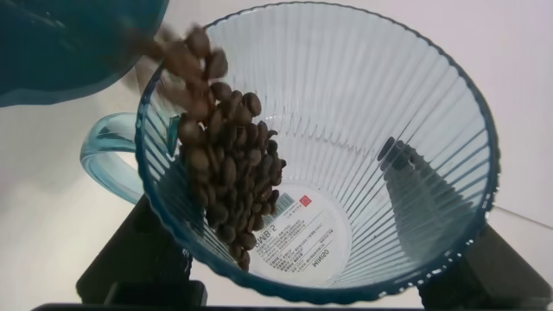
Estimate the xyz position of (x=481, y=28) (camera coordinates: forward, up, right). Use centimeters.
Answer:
(30.4, 14.2, 22.7)

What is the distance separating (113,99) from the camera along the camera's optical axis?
272mm

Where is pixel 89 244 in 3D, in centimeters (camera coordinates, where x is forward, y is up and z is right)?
(33.4, -10.3, -22.2)

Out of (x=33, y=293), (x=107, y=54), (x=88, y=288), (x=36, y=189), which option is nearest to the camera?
(x=88, y=288)

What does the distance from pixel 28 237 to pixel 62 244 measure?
0.181 feet

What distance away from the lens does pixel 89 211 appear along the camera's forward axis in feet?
1.005

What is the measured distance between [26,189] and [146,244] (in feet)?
0.683

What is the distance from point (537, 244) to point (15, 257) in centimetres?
55.4

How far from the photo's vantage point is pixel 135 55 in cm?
14.0

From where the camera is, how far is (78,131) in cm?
24.2

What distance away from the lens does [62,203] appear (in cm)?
25.9

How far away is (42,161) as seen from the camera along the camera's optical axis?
8.57 inches

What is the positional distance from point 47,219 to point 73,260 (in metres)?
0.094

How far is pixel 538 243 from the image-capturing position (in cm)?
34.7

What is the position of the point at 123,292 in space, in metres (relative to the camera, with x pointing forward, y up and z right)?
(0.064, -0.031, -0.034)

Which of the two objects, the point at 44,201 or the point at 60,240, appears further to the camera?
the point at 60,240

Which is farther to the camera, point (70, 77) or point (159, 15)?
point (159, 15)

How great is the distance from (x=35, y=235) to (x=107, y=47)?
203 mm

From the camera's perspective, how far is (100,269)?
0.068 metres

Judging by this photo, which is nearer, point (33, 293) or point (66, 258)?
point (33, 293)

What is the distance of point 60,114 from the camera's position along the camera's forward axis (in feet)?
0.710

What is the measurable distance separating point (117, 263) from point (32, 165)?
0.201 metres

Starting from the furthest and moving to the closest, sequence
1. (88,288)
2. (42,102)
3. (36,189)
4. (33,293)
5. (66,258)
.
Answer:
(66,258), (33,293), (36,189), (42,102), (88,288)
